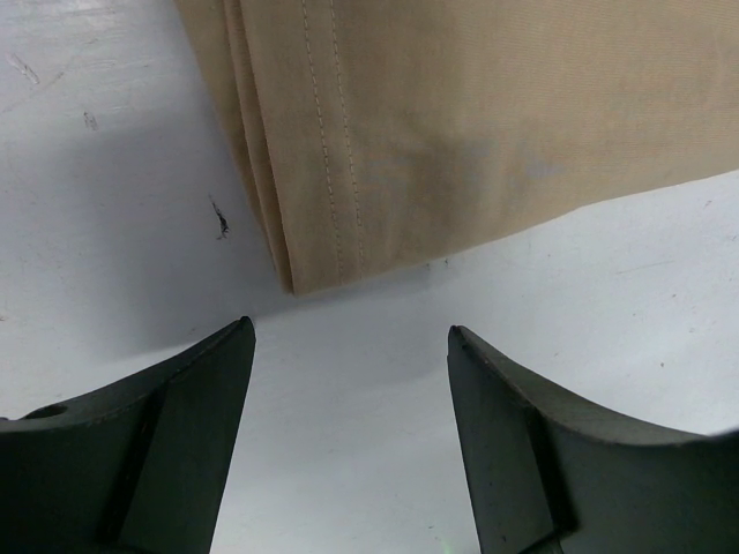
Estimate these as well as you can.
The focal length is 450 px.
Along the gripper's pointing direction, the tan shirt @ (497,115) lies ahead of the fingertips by 3.9 cm.
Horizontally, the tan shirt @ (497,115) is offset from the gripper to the right.
